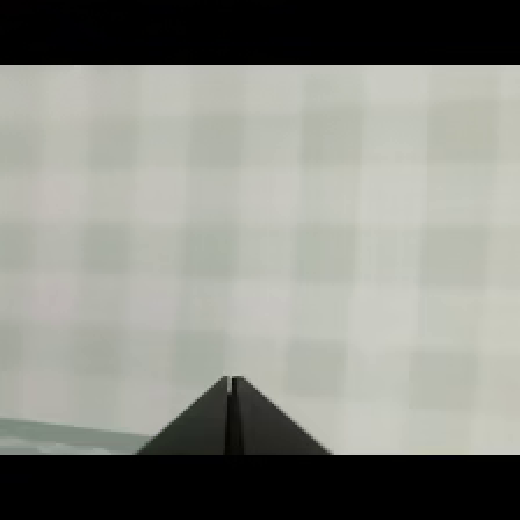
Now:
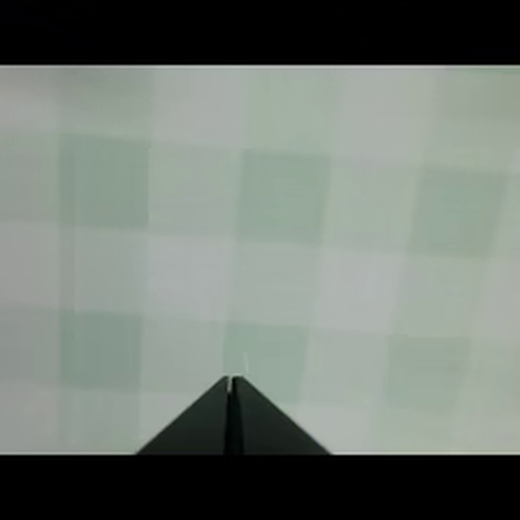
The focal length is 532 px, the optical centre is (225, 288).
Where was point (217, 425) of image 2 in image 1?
on the gripper
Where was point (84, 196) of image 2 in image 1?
[180, 245]
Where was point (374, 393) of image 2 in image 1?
[398, 389]
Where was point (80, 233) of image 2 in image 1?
[177, 269]
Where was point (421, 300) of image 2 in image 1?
[426, 312]
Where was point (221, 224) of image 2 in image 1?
[269, 259]
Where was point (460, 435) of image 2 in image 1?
[479, 429]
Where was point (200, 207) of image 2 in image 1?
[254, 249]
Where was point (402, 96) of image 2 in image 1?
[388, 163]
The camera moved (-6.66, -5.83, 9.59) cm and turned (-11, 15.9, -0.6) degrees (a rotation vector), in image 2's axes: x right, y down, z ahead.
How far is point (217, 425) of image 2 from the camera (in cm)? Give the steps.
Match in image 1: it moves with the camera, so can't triangulate
Depth ≈ 15.0 cm
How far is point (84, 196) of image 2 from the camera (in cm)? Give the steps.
Match in image 1: (180, 245)
Lens distortion: small
Without the rotation = (180, 245) rotated by (11, -15.9, 0.6) degrees = (20, 131)
Parallax in y = 131 - 196 = -65 px
Pixels from centre = 131 - 288 = -157 px
Depth = (focal length · move down - pixels from centre · move ahead) / parallax = (532 · (-5.83) - (-157) · 9.59) / (-65) = (-3101.56 - (-1505.63)) / (-65) = -1595.93 / (-65) = 24.6 cm
